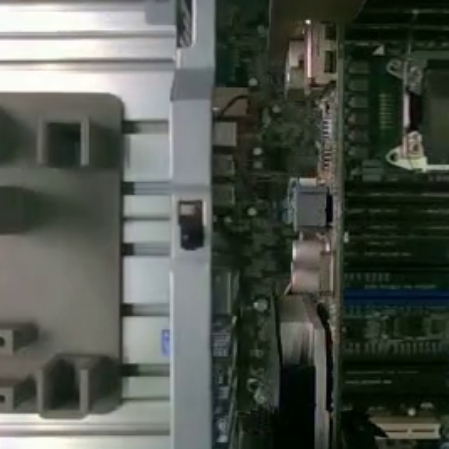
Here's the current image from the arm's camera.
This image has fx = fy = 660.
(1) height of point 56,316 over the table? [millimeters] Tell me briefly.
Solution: Its height is 0 mm.
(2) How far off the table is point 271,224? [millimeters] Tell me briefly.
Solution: It's 17 mm up.
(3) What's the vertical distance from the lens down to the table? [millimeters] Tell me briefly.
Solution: It's 431 mm up.
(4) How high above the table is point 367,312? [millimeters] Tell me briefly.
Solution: It's 16 mm up.
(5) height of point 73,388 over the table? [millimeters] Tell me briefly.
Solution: It's 23 mm up.
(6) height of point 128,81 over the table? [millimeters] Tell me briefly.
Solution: Its height is 0 mm.
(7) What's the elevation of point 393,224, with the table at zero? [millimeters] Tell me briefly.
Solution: Its height is 17 mm.
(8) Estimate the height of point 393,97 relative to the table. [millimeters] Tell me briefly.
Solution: It's 17 mm up.
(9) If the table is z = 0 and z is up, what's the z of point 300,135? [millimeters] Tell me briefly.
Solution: Its height is 17 mm.
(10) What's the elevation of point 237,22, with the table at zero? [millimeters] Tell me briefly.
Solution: It's 18 mm up.
